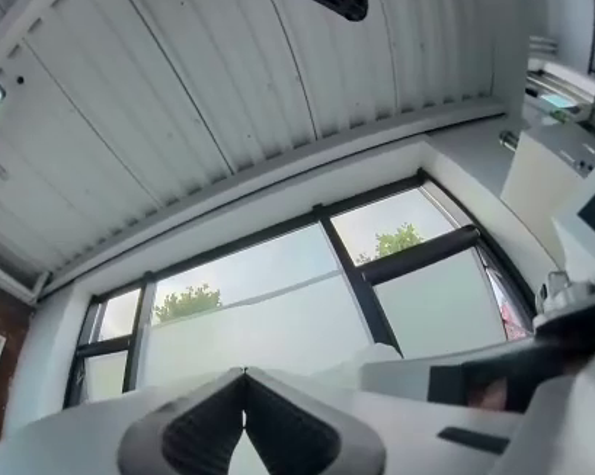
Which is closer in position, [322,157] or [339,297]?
[339,297]

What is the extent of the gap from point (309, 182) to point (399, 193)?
2.435 ft

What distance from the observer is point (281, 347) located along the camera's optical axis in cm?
112.5

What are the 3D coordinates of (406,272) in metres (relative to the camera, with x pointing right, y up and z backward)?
(0.646, -0.192, -1.268)

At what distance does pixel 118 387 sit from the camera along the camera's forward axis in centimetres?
106.3

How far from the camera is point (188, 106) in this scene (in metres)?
1.18

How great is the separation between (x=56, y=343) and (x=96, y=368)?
0.47 meters

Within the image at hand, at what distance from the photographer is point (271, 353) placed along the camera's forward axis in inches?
43.77

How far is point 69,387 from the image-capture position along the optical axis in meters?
0.97

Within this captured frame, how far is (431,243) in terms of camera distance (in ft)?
4.27

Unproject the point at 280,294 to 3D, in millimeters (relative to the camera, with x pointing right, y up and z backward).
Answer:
(-103, -360, -1358)

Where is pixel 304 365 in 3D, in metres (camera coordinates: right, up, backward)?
(0.063, -0.664, -1.044)

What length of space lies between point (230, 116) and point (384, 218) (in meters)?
1.27

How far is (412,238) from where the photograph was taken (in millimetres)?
1441

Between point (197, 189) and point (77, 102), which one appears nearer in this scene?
point (77, 102)

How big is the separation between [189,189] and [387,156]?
1.50 metres

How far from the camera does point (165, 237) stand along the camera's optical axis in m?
1.51

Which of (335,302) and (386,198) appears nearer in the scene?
(335,302)

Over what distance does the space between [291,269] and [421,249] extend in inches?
32.15

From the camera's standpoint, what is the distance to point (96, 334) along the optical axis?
142.1 cm

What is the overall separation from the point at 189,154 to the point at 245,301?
3.673ft
